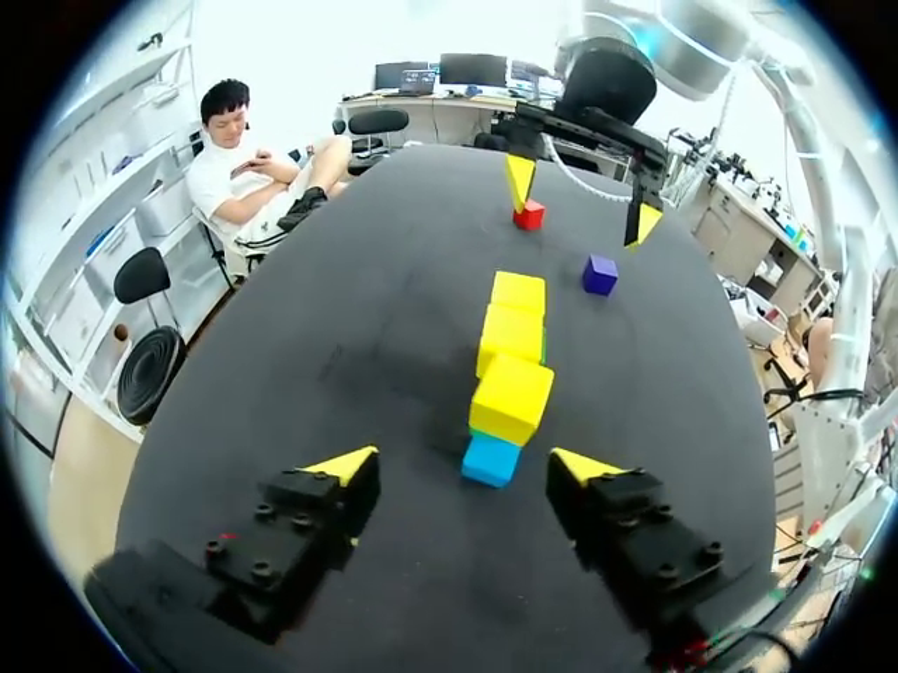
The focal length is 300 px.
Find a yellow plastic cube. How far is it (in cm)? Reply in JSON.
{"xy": [515, 290], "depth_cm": 16.9}
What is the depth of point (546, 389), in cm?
13.0
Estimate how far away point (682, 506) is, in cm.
16.5
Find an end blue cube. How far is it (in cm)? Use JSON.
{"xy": [491, 459], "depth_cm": 16.7}
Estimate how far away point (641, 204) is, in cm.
17.7
